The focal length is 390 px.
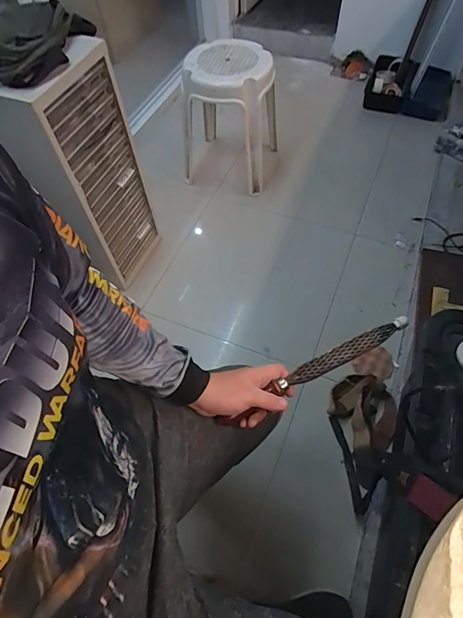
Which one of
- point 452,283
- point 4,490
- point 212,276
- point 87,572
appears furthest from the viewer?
point 212,276

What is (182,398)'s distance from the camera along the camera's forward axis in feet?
1.934

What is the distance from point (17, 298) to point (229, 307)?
141.1cm

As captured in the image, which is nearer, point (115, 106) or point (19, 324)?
point (19, 324)

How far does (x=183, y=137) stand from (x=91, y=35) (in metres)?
0.614

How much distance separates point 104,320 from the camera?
0.504 meters

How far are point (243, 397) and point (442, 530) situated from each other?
0.996 ft

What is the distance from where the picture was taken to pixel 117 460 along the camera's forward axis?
1.288 feet

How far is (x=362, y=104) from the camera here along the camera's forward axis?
207.7 centimetres

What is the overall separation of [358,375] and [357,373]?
0.131 feet

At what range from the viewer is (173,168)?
5.282ft

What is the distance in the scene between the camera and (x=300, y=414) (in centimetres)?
115.6

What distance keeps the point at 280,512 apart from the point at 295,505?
0.047 meters

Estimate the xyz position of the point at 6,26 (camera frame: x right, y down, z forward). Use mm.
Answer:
(-497, -623, 861)

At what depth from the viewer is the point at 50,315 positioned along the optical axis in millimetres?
292

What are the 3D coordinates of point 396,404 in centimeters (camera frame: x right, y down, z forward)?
(47.9, 27.8, 113.7)

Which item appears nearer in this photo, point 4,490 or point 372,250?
point 4,490

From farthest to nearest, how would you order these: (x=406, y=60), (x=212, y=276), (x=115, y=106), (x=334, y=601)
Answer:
(x=406, y=60) > (x=212, y=276) > (x=115, y=106) > (x=334, y=601)

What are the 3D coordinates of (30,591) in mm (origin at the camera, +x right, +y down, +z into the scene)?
(-135, 189, 262)

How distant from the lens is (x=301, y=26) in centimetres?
207.5

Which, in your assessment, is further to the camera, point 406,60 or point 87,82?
point 406,60

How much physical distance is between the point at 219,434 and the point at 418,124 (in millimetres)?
1927

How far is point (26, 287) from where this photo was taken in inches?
10.74
